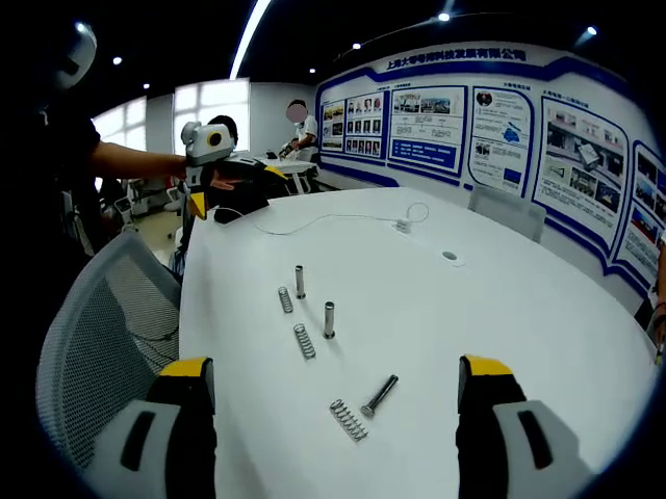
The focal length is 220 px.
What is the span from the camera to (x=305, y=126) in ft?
7.985

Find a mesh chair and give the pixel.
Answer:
(94, 332)

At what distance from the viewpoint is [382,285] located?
39.5cm

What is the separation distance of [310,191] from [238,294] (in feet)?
8.121

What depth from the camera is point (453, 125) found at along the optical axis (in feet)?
5.855

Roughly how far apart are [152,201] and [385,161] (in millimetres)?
4559

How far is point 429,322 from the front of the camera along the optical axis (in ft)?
1.016

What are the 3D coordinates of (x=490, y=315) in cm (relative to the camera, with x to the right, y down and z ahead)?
(27.7, 10.5, 31.4)

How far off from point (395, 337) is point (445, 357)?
0.257 ft

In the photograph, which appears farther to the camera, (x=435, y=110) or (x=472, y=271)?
(x=435, y=110)

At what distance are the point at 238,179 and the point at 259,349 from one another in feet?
0.962

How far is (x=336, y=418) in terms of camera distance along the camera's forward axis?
7.24 inches

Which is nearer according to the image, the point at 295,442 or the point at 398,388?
the point at 295,442

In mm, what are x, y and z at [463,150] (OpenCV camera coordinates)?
(1315, -1110, 1803)

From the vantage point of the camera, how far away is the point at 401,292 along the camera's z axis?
1.234 feet

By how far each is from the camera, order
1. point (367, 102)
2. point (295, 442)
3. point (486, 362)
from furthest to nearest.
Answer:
point (367, 102)
point (295, 442)
point (486, 362)

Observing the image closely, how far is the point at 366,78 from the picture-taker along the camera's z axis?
257.8cm

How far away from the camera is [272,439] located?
15.6 cm
